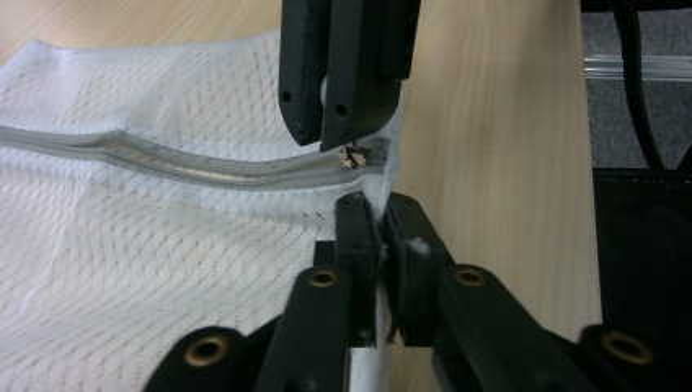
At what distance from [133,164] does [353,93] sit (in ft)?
0.45

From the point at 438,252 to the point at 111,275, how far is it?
0.449 ft

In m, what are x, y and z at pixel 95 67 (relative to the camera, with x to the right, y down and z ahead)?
(-0.158, -0.081, 0.221)

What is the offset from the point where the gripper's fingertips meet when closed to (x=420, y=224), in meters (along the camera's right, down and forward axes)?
(0.007, -0.001, -0.033)

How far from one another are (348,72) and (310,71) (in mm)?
12

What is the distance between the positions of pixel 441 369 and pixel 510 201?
8.3 centimetres

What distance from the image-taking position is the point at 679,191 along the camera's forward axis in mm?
242

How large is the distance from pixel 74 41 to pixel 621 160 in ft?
3.17

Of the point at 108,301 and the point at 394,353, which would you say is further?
the point at 108,301

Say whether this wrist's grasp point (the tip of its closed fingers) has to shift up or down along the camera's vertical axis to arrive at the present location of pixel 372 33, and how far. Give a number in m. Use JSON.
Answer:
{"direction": "up", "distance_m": 0.043}

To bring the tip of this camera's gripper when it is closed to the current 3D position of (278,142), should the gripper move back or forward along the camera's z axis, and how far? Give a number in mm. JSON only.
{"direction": "forward", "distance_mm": 47}

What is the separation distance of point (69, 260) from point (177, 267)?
0.06 meters

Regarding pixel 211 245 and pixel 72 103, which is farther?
pixel 72 103

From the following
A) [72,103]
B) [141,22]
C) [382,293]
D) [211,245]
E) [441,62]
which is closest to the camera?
[382,293]

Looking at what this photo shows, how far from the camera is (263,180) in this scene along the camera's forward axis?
14.5 centimetres

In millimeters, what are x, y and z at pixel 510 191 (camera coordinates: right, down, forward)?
(61, -2, 132)

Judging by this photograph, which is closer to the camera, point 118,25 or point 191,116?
point 191,116

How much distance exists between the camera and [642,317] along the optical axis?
139mm

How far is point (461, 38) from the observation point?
182 millimetres

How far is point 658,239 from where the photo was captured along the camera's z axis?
6.55 inches

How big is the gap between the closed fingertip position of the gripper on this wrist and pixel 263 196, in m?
0.05

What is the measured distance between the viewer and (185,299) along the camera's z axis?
0.12m

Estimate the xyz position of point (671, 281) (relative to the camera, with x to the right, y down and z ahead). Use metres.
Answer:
(0.135, 0.035, 0.146)

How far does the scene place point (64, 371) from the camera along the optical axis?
123 mm

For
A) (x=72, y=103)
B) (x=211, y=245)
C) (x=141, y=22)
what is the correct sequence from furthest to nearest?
(x=141, y=22), (x=72, y=103), (x=211, y=245)

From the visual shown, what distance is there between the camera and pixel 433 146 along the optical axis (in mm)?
149

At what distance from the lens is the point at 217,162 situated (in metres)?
0.16
